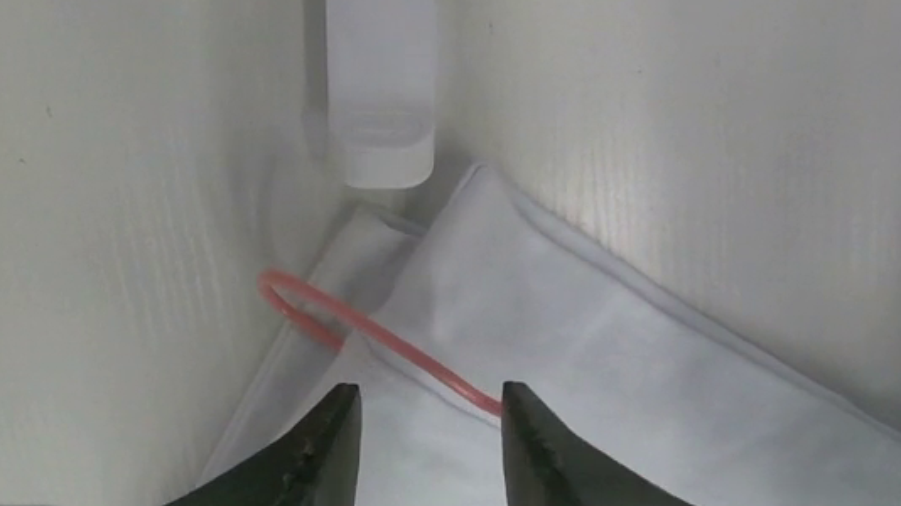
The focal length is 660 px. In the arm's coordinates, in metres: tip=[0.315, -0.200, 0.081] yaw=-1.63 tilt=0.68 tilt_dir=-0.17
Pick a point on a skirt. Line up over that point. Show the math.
Skirt: pixel (653, 398)
Spot straight below the gripper: (408, 327)
Gap right in the image ≈ 0.080 m
Gap up in the image ≈ -0.024 m
Image right, in the arm's axes = (cos(yaw), sin(yaw)) = (cos(-1.63), sin(-1.63)) = (-0.059, -0.998)
Image up, in the arm's axes = (-sin(yaw), cos(yaw)) = (0.998, -0.059)
Move = gap right * image right + gap up * image up = 0.080 * (-0.059, -0.998) + (-0.024) * (0.998, -0.059) = (-0.029, -0.078) m
Goal = tip + move = (0.315, -0.200) + (-0.029, -0.078) = (0.286, -0.278) m
Length of the move = sqrt((-0.029)^2 + (-0.078)^2) = 0.083 m
Lined up to begin with (within 0.02 m)? 0.083 >= 0.02, so no
